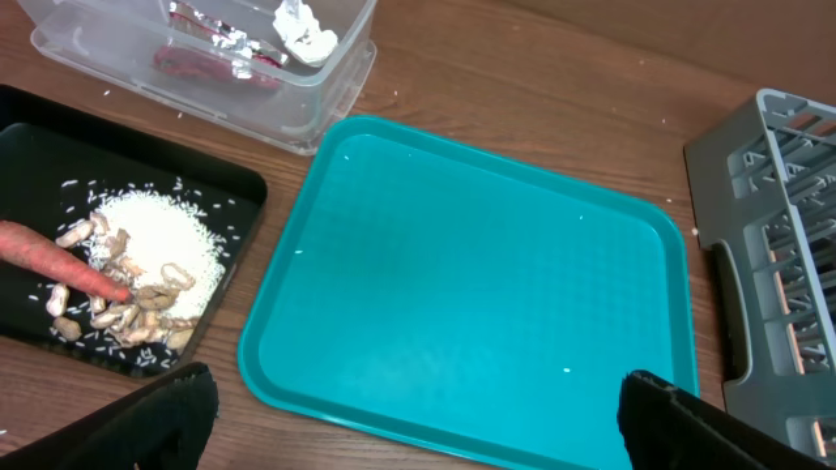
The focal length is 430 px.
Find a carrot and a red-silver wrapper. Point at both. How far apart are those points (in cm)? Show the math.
Carrot: pixel (30, 252), depth ≈ 31.8 cm
Red-silver wrapper: pixel (184, 63), depth ≈ 37.4 cm
Difference across the image ≈ 18.7 cm
Depth difference = 37.4 − 31.8 = 5.6 cm
Total distance = √(difference across the image² + depth difference²) = √(18.7² + 5.6²) = 19.5 cm
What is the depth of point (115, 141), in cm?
38.2
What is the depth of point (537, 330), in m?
0.404
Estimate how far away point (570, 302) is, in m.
0.425
